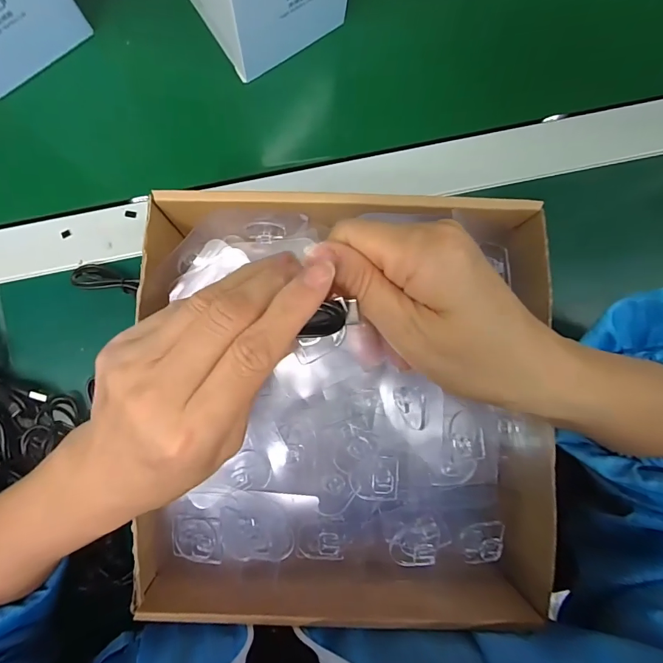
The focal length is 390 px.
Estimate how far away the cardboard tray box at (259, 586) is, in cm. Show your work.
Edges: (350, 191), (350, 623)
Real span ≈ 26.5 cm
Span in the image = 623 − 191 = 432 px
Distance = focal length × real span / span in the image = 390 × 26.5 / 432 = 23.9 cm
